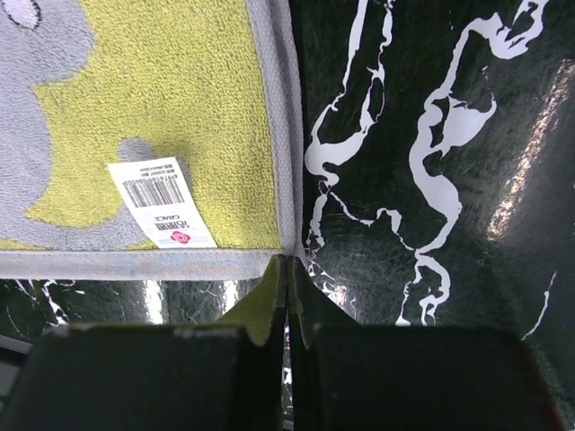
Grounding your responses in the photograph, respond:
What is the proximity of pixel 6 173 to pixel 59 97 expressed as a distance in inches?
2.20

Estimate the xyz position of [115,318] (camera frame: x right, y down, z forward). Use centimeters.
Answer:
(-11.1, 6.3, 22.1)

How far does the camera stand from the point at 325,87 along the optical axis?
0.418ft

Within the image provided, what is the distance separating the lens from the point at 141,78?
134 millimetres

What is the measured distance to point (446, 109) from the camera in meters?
0.122

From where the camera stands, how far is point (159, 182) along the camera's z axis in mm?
152

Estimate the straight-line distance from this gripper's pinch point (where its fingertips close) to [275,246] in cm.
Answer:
1.3

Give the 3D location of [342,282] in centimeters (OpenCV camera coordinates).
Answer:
(2.5, 3.0, 16.8)

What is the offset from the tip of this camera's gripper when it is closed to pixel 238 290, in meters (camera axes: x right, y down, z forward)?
(-0.026, 0.018, 0.036)

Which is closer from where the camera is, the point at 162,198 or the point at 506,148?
the point at 506,148

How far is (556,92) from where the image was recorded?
4.42 inches

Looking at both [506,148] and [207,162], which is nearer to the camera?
[506,148]

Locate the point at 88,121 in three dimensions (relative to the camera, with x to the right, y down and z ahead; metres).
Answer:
(-0.085, -0.041, 0.147)

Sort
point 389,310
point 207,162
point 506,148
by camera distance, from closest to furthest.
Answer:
point 506,148
point 207,162
point 389,310

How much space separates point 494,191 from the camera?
132 millimetres

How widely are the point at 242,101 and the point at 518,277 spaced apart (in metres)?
0.134

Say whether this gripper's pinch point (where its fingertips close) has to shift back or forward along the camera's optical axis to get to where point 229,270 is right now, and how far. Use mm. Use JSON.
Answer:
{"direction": "forward", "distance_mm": 20}

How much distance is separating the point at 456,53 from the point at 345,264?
0.094m

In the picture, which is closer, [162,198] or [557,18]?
[557,18]

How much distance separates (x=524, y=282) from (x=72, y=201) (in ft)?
0.684

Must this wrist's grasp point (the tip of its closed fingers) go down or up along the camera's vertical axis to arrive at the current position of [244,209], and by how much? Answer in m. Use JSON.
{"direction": "up", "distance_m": 0.024}

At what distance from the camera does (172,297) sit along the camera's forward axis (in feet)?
0.654

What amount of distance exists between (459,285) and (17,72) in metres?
0.206

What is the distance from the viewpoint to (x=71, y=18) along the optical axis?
0.419 ft

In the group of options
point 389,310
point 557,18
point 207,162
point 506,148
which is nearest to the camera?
point 557,18

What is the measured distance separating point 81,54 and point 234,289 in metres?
0.124

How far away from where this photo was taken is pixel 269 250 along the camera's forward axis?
6.31 inches
